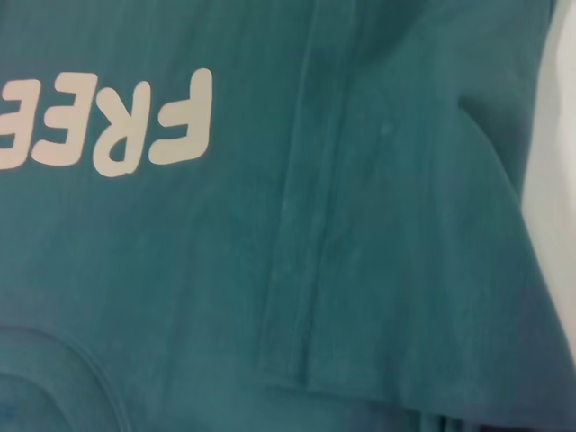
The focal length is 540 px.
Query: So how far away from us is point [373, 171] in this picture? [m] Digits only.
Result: 0.222
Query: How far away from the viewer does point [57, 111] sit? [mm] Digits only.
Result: 306
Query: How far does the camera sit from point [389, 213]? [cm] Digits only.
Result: 21.5
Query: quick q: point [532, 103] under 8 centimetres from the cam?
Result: No
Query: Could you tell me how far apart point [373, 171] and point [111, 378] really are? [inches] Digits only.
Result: 6.0
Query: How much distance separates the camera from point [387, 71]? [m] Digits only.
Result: 0.231
